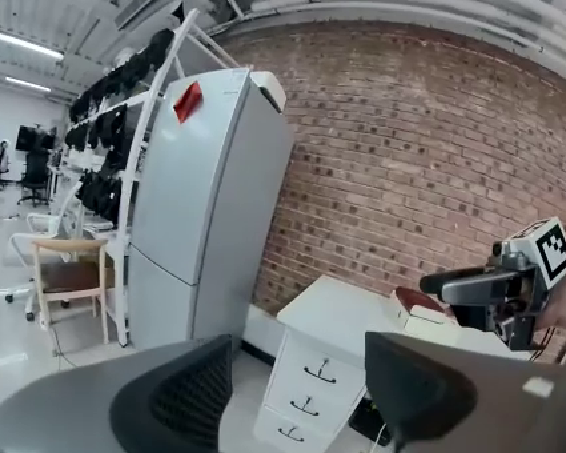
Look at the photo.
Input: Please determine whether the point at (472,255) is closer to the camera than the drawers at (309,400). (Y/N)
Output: N.
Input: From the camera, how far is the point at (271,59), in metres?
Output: 1.34 metres.
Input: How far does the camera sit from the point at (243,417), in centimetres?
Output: 78 centimetres.
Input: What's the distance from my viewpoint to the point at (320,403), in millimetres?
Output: 570 millimetres.
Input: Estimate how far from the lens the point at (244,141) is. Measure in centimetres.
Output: 78 centimetres.
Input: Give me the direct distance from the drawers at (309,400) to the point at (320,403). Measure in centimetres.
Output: 4 centimetres.
